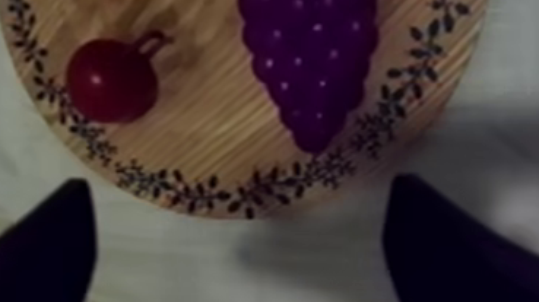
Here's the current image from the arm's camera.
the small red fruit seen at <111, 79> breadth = 5 cm.
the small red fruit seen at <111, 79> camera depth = 32 cm.
